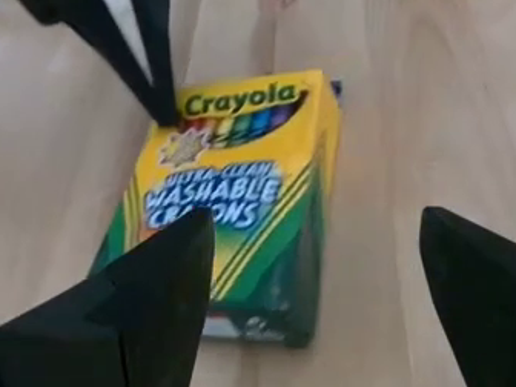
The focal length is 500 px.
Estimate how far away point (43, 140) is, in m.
0.256
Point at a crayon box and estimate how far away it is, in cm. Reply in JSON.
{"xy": [243, 162], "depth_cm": 18.4}
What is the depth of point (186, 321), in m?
0.084
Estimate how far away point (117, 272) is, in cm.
7.3
